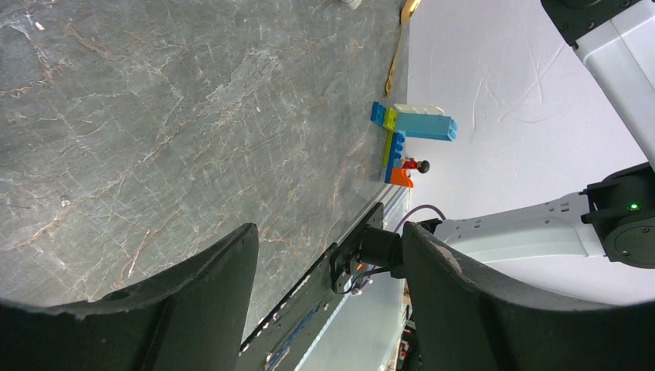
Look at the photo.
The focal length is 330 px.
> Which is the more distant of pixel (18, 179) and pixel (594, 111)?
pixel (594, 111)
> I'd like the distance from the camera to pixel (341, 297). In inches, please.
21.7
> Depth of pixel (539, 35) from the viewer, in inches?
23.2
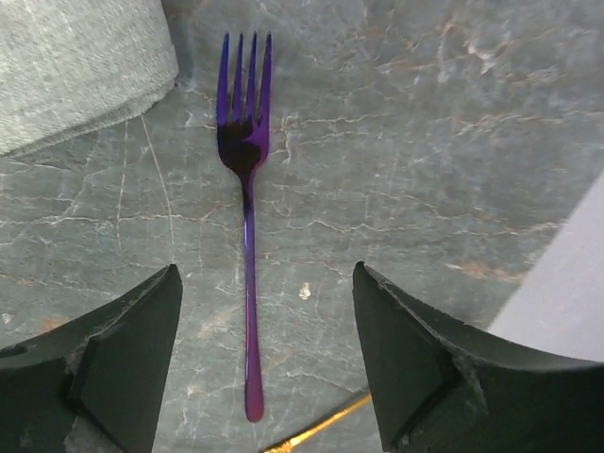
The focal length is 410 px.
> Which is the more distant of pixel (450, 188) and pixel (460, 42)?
pixel (450, 188)
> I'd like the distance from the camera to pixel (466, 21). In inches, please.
7.8
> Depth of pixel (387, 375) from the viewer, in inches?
4.2
